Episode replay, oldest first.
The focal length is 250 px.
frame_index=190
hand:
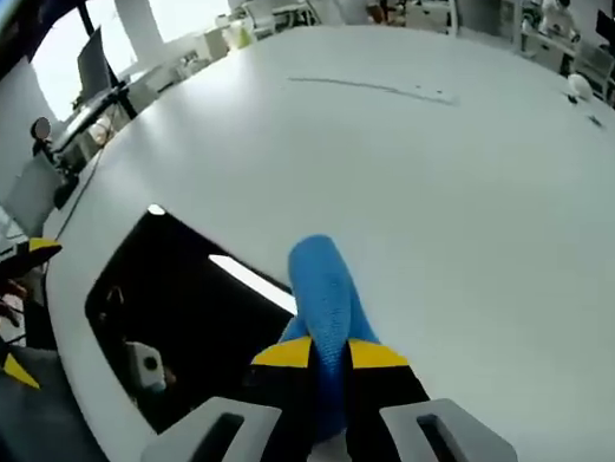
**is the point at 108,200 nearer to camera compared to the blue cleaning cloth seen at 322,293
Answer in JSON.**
{"answer": false}

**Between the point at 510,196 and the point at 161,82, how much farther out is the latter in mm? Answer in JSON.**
{"answer_mm": 3315}

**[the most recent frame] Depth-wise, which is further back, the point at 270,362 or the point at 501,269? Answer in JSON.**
{"answer": "point at 501,269"}

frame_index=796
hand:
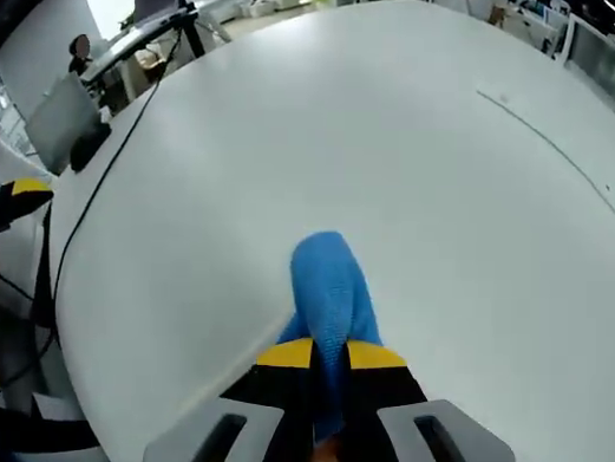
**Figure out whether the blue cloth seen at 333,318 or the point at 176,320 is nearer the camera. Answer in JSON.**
{"answer": "blue cloth seen at 333,318"}

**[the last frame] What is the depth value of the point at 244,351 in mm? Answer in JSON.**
{"answer_mm": 135}

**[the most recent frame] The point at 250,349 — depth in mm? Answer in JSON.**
{"answer_mm": 135}

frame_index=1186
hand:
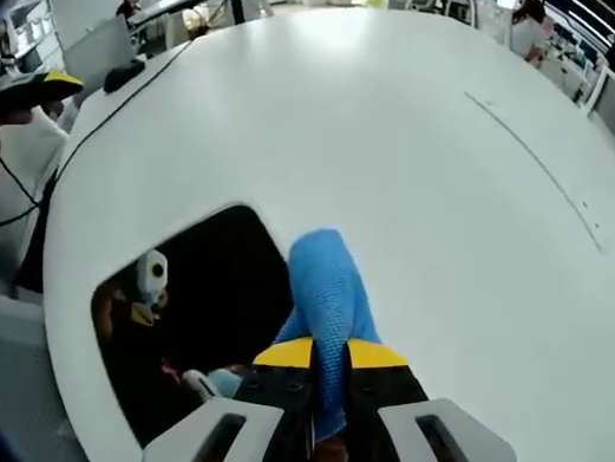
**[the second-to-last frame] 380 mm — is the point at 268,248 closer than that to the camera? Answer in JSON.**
{"answer": true}

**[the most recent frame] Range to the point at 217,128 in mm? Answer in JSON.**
{"answer_mm": 215}

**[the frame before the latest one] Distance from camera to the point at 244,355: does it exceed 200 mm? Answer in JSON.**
{"answer": false}

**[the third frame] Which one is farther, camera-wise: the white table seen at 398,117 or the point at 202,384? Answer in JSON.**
{"answer": "white table seen at 398,117"}

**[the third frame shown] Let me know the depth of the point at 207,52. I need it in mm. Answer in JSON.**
{"answer_mm": 327}

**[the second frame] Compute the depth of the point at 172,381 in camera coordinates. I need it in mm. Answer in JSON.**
{"answer_mm": 129}

